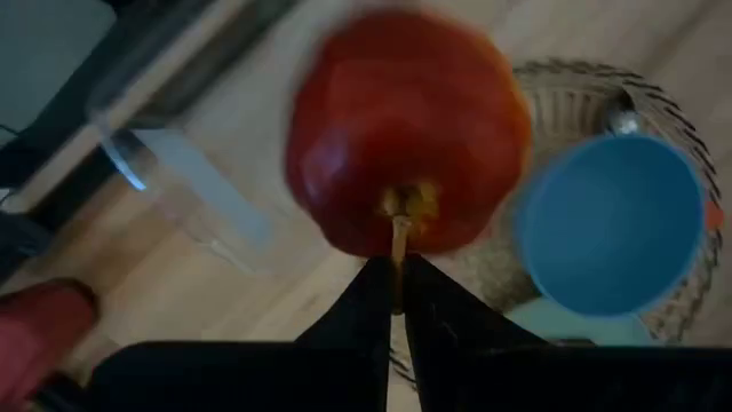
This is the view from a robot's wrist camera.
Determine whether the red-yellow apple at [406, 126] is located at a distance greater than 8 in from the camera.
No
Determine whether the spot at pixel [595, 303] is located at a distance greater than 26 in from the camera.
No
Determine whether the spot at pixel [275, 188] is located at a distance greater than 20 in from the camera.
No
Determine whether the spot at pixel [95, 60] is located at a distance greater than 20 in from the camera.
No
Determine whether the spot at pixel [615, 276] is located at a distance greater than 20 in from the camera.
No
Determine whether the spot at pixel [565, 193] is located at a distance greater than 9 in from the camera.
Yes
